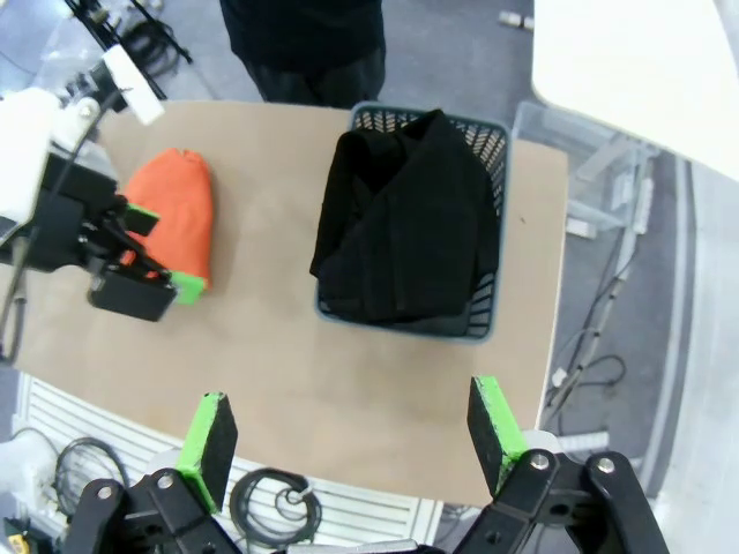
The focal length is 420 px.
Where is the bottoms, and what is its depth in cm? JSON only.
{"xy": [404, 221], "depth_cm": 44.7}
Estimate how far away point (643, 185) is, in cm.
146.6
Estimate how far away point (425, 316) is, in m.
0.468
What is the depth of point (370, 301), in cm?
45.5
